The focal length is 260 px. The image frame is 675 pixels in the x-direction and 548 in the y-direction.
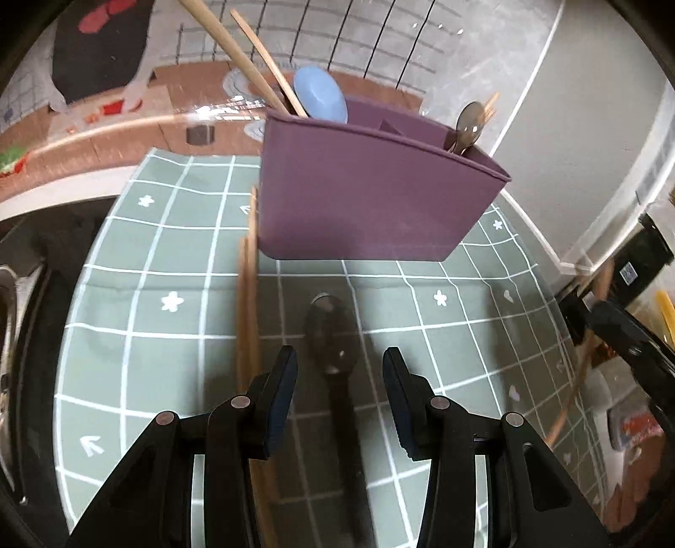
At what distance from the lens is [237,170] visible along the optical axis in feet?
0.78

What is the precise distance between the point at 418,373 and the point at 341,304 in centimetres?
7.0

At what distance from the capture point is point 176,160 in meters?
0.21

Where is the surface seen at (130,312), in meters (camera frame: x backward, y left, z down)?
(-0.124, 0.131, 0.017)

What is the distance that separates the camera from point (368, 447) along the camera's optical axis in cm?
12.3

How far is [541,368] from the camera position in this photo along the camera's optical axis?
190 mm

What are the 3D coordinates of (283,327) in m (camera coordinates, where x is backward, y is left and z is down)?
(-0.155, 0.034, 0.026)

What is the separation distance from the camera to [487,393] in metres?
0.16

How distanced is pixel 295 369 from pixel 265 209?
0.10 meters

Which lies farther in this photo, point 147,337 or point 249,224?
point 249,224

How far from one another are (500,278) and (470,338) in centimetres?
10.4

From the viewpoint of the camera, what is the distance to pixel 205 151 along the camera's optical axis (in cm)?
23.3

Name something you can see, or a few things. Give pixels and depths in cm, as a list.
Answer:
- dark metal spoon (333,337): 15.9 cm

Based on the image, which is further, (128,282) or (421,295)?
(421,295)

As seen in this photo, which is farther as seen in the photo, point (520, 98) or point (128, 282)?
point (520, 98)

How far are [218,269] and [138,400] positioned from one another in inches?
4.05

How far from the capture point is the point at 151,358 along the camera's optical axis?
0.12m

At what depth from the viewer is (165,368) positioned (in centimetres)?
11.7
